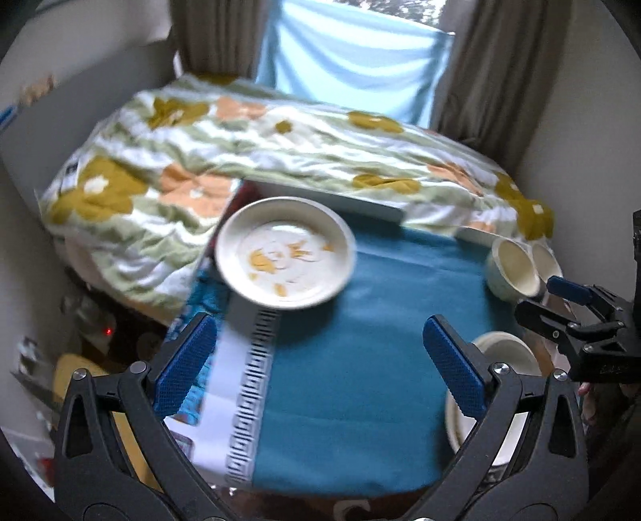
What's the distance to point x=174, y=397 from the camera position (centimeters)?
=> Approximately 6.5 cm
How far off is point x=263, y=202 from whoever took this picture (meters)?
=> Approximately 0.341 m
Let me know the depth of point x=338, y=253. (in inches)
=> Approximately 12.9 in
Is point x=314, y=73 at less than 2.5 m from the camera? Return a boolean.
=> True
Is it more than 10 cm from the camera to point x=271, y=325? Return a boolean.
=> True
